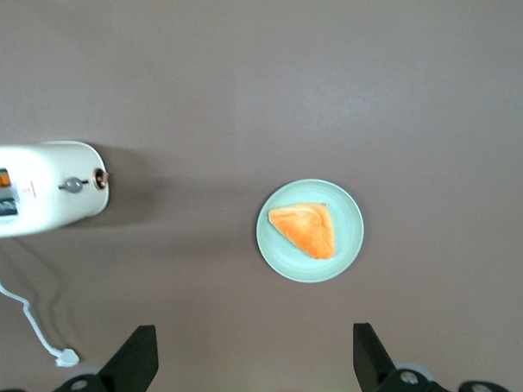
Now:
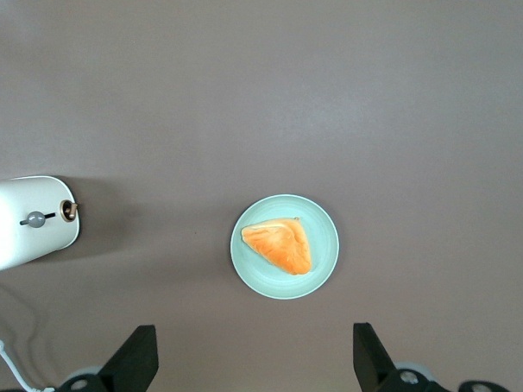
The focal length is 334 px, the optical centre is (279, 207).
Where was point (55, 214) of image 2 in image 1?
[88, 181]
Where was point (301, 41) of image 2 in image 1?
[345, 25]
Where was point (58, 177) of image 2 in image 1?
[90, 144]
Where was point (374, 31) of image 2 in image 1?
[420, 21]
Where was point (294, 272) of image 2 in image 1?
[317, 256]
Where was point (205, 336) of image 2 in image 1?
[223, 312]
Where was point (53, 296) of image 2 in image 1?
[77, 262]
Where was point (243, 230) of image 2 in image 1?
[271, 212]
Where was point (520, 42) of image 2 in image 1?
out of view
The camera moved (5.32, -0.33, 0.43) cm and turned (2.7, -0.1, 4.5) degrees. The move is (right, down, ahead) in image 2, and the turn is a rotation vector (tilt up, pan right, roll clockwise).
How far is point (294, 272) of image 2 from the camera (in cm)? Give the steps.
Same point in image 1: (317, 256)
Lens distortion: small
With the camera's turn undone = (317, 256) rotated by (-2.7, 0.1, -4.5) degrees = (322, 269)
Shift in x = 322 − 294 = 28 px
Pixels from centre = 322 − 279 = 43 px
Depth = (focal length × move right − pixels from centre × move ahead) ÷ shift = (334 × 5.32 − 43 × 0.43) ÷ 28 = (1776.88 − 18.49) ÷ 28 = 1758.39 ÷ 28 = 62.8 cm
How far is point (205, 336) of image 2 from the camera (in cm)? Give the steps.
Same point in image 1: (223, 312)
Lens distortion: small
With the camera's turn undone = (223, 312) rotated by (-2.7, 0.1, -4.5) degrees = (232, 334)
Shift in x = 232 − 205 = 27 px
Pixels from centre = 232 − 279 = -47 px
Depth = (focal length × move right − pixels from centre × move ahead) ÷ shift = (334 × 5.32 − (-47) × 0.43) ÷ 27 = (1776.88 − (-20.21)) ÷ 27 = 1797.09 ÷ 27 = 66.6 cm
